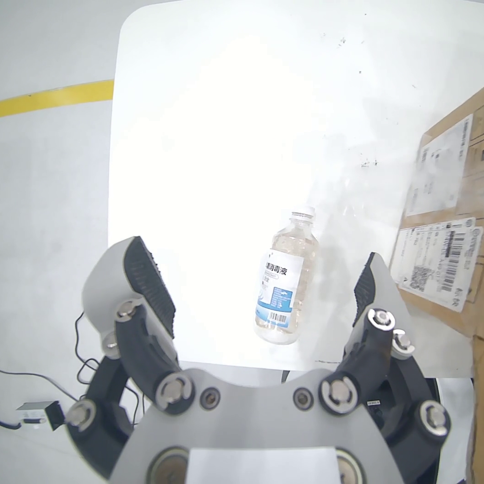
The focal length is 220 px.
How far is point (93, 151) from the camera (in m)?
1.006
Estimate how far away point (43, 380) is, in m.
1.042
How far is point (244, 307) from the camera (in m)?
0.345
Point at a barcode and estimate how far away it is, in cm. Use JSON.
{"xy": [455, 251], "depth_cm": 20.3}
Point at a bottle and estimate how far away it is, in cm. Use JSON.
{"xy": [286, 279], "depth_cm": 26.6}
